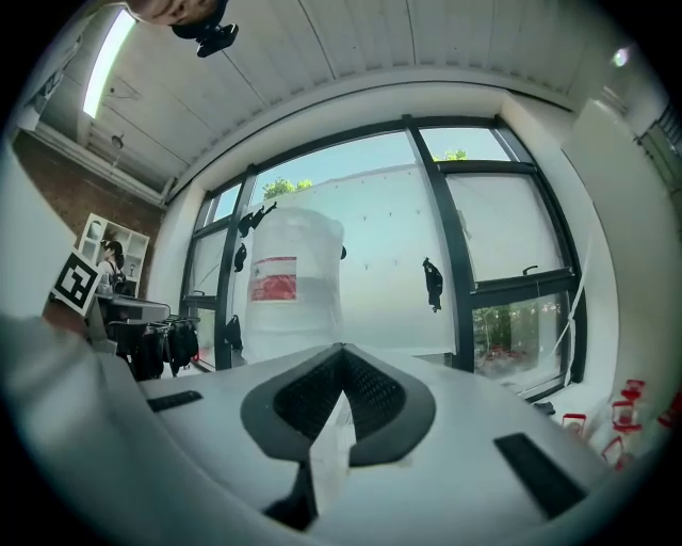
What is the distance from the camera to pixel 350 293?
0.94 metres

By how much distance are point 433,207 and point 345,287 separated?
0.74m

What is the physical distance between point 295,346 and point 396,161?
1353 millimetres

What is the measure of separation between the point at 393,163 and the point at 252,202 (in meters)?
1.43

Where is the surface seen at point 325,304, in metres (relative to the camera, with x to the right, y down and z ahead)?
(-0.040, 0.084, 0.366)

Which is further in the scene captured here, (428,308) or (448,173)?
(448,173)

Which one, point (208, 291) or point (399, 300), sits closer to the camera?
point (399, 300)

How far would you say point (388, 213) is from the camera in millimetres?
991

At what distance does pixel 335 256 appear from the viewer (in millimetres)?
429

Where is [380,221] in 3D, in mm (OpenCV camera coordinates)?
(246, -301, 995)

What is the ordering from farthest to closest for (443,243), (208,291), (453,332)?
(208,291), (443,243), (453,332)

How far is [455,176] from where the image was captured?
0.86m

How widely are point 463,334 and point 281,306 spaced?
0.82 m

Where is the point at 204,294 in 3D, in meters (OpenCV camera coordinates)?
(-1.417, 0.273, 1.338)

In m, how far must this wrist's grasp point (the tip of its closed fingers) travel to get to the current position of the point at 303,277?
0.27

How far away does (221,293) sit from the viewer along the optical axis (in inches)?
46.79

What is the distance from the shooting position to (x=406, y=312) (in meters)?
0.82

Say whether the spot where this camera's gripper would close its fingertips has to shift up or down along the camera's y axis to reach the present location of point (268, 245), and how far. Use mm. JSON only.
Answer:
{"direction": "up", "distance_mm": 110}

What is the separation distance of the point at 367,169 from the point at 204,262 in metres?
1.90

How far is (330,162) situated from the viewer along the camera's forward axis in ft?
4.24

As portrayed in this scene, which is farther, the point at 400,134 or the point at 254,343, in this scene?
the point at 400,134

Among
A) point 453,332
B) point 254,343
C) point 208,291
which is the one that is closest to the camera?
point 254,343

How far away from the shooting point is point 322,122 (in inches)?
46.21

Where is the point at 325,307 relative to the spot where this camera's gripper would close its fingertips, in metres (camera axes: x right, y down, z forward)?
(-0.032, 0.038, 0.256)

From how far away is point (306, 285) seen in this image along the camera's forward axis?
13.94 inches

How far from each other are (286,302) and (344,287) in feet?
2.10

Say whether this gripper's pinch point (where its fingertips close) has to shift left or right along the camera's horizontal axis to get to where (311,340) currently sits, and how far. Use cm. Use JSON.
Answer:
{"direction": "left", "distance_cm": 6.0}
